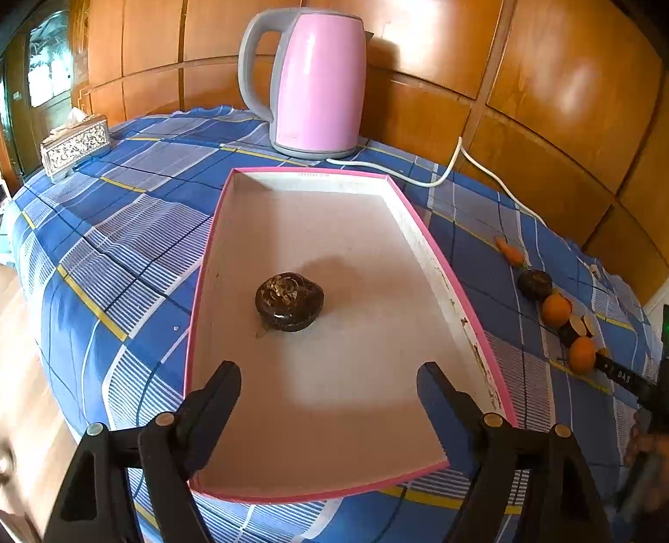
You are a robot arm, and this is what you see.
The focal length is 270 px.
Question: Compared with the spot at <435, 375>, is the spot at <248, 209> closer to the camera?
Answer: nope

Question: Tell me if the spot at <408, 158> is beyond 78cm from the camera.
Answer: nope

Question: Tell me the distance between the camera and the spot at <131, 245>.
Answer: Estimated at 20.5cm.

